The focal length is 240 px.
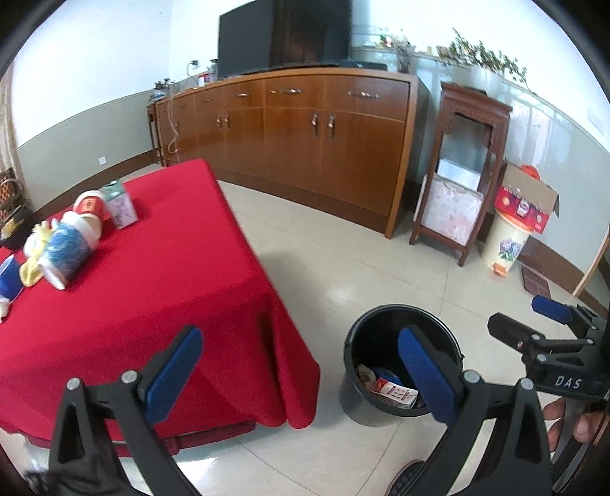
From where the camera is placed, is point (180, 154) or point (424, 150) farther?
point (180, 154)

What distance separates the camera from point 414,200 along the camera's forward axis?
1.268 m

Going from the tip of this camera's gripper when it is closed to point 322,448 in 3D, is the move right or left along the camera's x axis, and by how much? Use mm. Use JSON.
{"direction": "right", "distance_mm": 58}

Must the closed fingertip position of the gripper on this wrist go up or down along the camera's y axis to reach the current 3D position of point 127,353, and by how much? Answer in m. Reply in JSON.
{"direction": "down", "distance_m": 0.055}

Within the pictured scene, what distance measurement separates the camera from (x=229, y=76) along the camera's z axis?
4.448ft

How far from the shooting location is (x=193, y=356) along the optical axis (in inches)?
3.69

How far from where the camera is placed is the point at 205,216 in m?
0.297

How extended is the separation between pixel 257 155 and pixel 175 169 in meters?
0.907

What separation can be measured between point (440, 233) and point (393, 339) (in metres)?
0.701

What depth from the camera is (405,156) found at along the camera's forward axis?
820 millimetres

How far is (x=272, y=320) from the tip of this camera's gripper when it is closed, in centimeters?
10.2

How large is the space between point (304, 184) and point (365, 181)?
35.7 centimetres

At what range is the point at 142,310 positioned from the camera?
0.175 metres

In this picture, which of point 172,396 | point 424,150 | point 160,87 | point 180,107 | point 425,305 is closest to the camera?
point 172,396

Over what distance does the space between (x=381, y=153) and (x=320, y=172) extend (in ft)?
1.116

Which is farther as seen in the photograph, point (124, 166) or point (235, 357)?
point (124, 166)

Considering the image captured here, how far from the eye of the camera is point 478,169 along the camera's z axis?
92.2 cm

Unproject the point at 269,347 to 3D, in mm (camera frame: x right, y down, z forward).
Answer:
(-31, 95, 245)

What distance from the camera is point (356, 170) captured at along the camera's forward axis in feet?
3.275

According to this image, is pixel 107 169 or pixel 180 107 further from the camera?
pixel 107 169

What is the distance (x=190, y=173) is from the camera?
459mm

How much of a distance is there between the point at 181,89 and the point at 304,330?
2.714m

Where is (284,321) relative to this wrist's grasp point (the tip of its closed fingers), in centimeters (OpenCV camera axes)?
(-1.3, 3.0, 11.5)

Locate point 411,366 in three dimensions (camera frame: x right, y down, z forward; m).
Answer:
(0.052, 0.048, 0.089)

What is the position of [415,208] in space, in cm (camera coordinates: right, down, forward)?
(72.8, -32.1, 128.8)

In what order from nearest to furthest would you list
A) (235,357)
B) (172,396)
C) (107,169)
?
(172,396), (235,357), (107,169)

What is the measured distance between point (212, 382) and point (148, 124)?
3.018 meters
